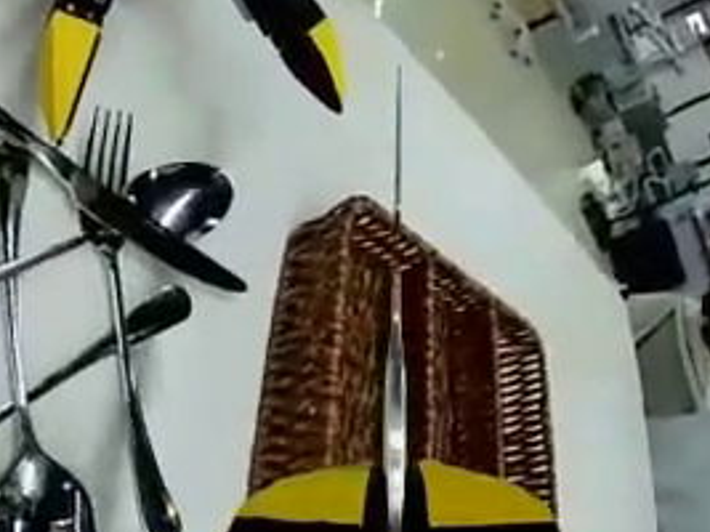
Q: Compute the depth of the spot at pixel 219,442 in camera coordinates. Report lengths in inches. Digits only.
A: 11.0
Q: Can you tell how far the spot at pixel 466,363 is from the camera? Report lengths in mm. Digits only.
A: 430
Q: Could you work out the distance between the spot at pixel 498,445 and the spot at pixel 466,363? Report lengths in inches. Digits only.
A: 2.9
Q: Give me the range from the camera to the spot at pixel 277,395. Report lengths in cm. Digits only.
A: 29.6
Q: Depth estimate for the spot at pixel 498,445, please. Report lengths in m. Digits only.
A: 0.384
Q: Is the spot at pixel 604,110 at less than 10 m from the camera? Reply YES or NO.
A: YES
